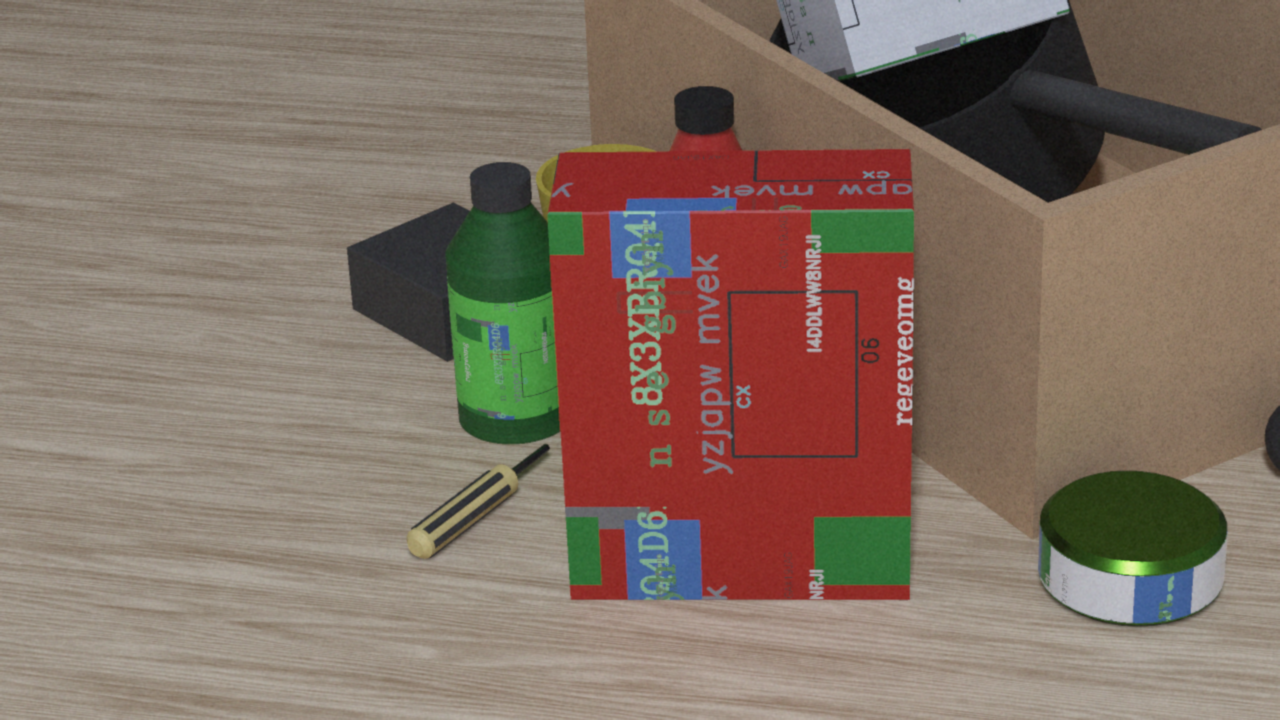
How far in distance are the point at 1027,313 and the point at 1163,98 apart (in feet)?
1.237

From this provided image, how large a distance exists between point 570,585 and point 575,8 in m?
0.696

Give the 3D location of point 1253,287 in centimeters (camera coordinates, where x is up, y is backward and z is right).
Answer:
(3.5, -139.3, 29.3)

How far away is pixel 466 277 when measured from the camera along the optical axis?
1.435 meters

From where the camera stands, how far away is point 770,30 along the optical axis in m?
1.675

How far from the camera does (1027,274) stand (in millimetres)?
1322

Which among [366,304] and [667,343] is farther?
[366,304]

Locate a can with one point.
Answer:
(1132, 548)

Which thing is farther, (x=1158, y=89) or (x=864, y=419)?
(x=1158, y=89)

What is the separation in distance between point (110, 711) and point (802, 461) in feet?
1.072

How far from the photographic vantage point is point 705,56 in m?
1.514

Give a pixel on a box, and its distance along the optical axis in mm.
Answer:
(735, 372), 1287 mm

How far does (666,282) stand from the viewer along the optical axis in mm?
1266

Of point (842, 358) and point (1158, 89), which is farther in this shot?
point (1158, 89)

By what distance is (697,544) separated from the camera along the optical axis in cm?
133.4

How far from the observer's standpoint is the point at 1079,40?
5.171 feet

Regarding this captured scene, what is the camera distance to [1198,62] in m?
1.628

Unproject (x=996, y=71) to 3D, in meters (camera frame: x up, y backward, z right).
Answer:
(0.165, -1.672, 0.204)

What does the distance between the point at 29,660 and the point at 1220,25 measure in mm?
730
